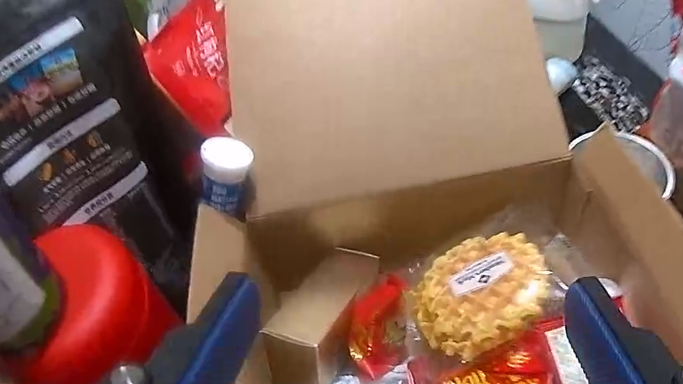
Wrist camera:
Measured lengthwise in real life, which is shorter, the red snack packet at <377, 321> or the waffle at <480, 293>?
=> red snack packet
In this image, would the red snack packet at <377, 321> be right or left of the waffle at <480, 293>?
=> left
Which horizontal direction does the cardboard box at <308, 331> take toward the waffle at <480, 293> in this image, right or left?
=> right
